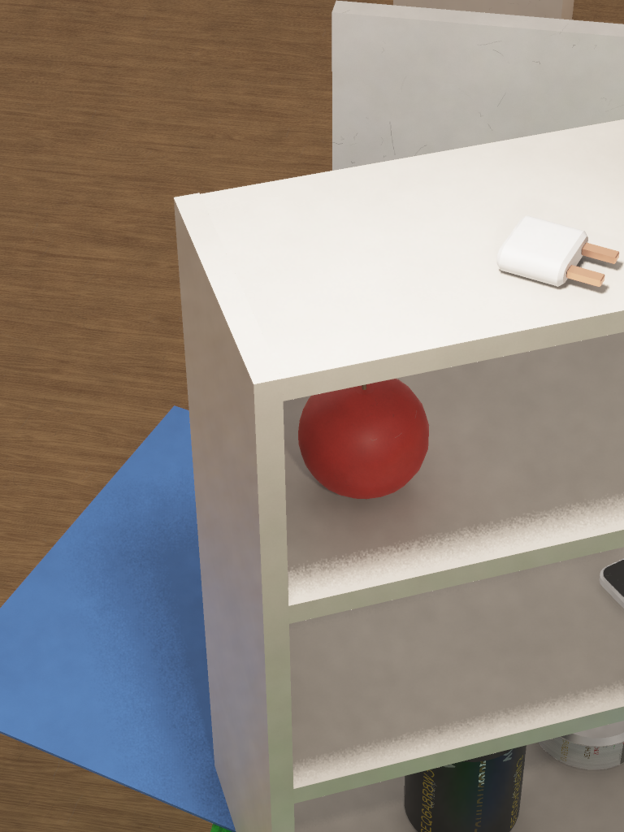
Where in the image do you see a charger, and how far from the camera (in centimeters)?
(551, 253), 93.8 centimeters

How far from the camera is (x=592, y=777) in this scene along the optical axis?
1308mm

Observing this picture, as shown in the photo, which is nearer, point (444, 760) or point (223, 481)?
point (223, 481)

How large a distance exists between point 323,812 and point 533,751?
0.531 feet

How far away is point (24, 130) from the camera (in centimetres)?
316.2

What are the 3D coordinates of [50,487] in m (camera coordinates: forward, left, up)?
(2.483, 0.357, -0.097)

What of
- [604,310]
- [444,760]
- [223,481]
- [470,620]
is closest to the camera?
[604,310]

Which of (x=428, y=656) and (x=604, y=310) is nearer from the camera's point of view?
(x=604, y=310)

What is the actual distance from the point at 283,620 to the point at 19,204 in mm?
2096

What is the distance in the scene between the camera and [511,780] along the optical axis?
4.013 feet

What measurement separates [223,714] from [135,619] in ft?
0.766

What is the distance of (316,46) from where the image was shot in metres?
3.367

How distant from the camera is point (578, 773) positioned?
1.311m

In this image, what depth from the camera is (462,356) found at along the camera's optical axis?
91.4cm

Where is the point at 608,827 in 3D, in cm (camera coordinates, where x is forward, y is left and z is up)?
(127.6, -20.8, -28.9)

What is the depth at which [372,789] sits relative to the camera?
1.302 m

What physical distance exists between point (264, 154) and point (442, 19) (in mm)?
1645

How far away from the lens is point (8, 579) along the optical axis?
2353 mm
